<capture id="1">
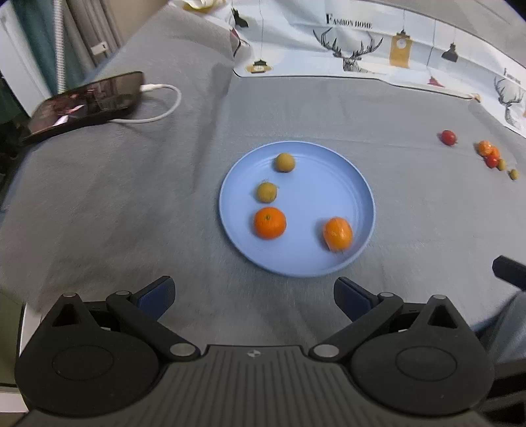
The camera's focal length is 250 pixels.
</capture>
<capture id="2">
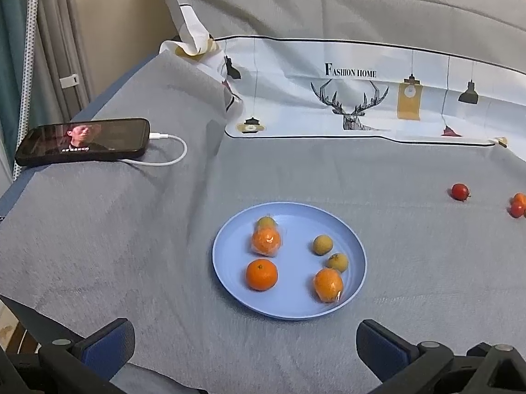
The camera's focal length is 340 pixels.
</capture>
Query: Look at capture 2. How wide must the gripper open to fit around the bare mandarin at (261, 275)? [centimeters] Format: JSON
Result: {"result_cm": 3.9}
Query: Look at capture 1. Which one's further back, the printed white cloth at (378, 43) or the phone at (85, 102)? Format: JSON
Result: {"result": "printed white cloth"}
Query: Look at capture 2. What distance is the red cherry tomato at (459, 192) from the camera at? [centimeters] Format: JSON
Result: {"result_cm": 54.7}
